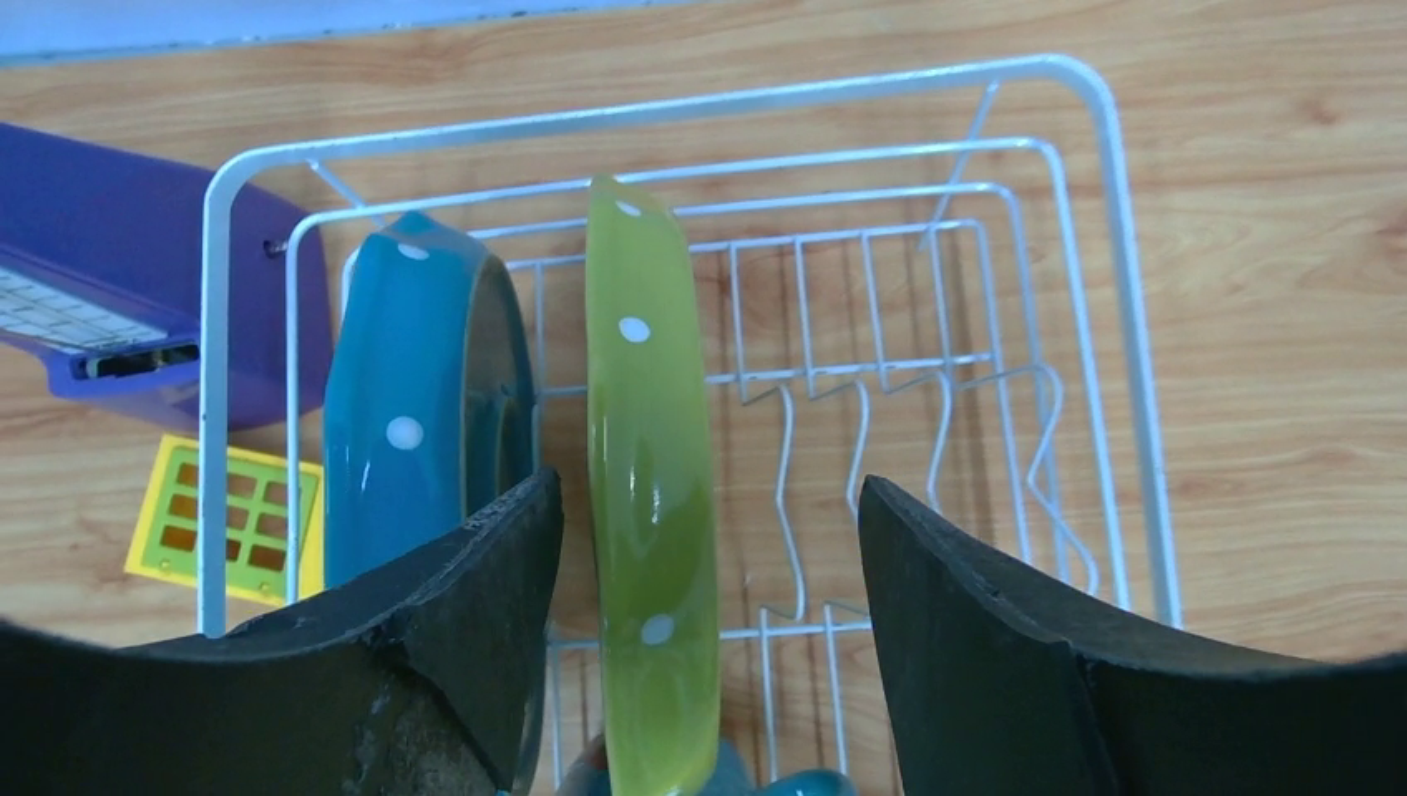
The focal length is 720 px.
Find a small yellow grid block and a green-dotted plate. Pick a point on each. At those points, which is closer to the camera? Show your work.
Small yellow grid block: pixel (262, 526), depth ≈ 31.7 cm
Green-dotted plate: pixel (651, 481), depth ≈ 14.1 cm
Comparison: 14.1 < 31.7
Answer: green-dotted plate
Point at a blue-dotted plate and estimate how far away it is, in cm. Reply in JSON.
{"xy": [407, 423], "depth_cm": 15.4}
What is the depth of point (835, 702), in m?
0.317
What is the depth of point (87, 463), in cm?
36.3
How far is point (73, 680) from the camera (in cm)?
3.8
